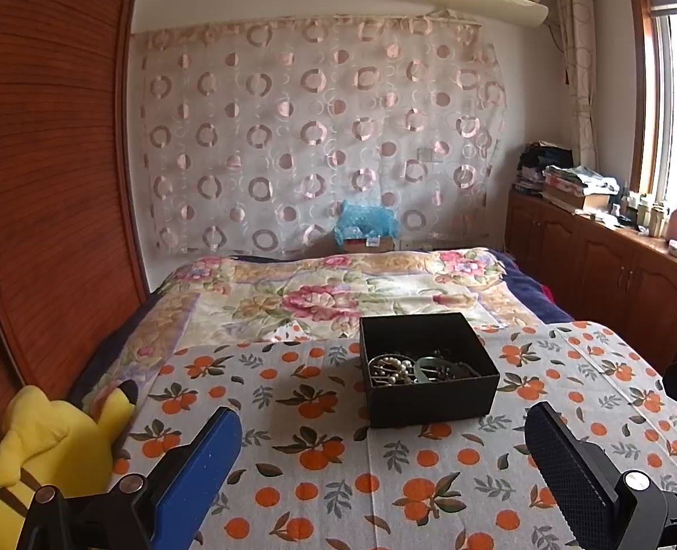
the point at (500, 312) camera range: 42.9 in
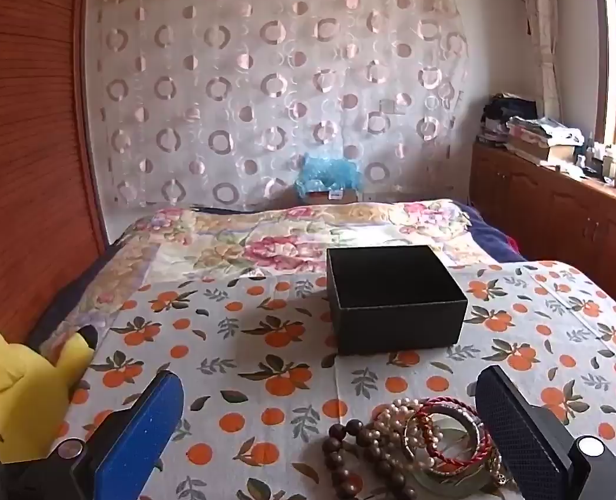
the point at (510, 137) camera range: 69.9 in
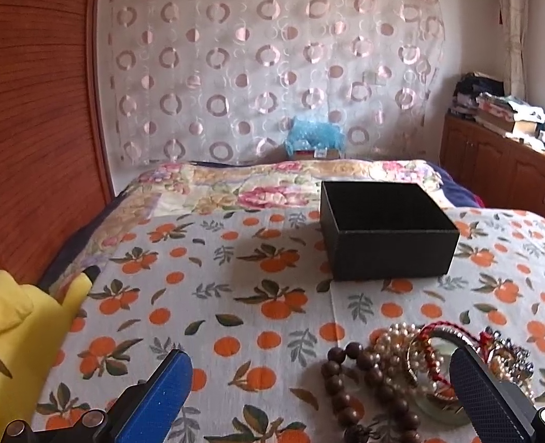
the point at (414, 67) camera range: 73.2 in
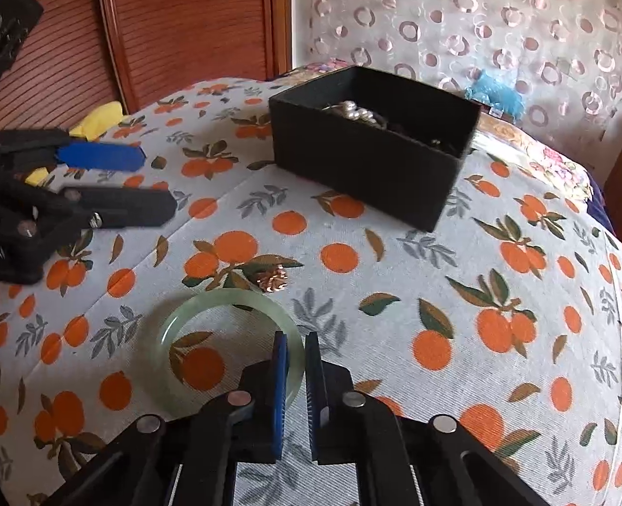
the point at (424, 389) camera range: 4.6 in
